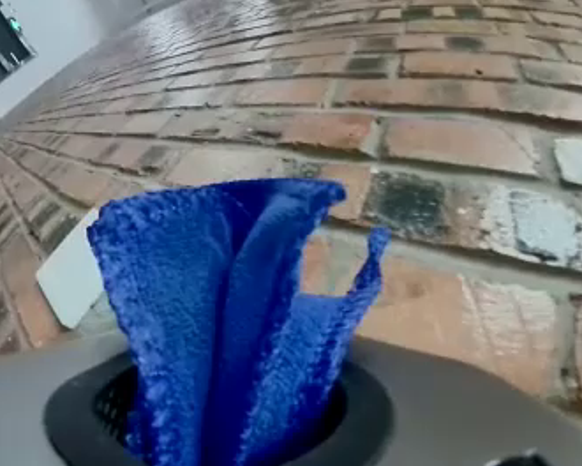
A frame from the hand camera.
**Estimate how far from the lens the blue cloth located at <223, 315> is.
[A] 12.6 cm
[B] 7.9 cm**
B

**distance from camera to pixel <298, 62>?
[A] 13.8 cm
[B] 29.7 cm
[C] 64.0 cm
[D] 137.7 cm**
B

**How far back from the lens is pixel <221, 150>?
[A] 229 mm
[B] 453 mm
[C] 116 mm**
A

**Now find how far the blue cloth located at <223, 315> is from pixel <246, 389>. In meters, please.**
0.022 m

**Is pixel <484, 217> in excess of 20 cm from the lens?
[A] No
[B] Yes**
A

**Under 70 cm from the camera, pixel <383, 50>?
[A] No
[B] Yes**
B

